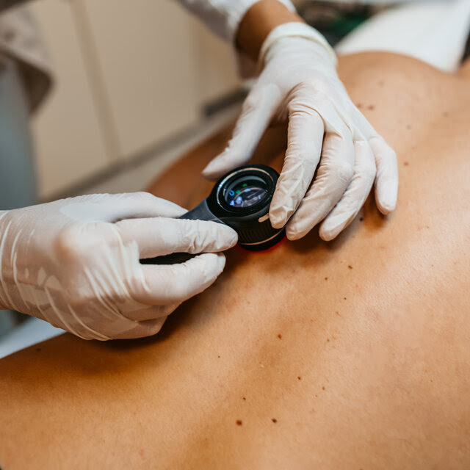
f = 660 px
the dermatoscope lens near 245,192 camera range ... 0.417 meters
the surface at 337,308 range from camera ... 0.396 meters
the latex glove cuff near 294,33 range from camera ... 0.510 meters
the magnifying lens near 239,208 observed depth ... 0.398 meters
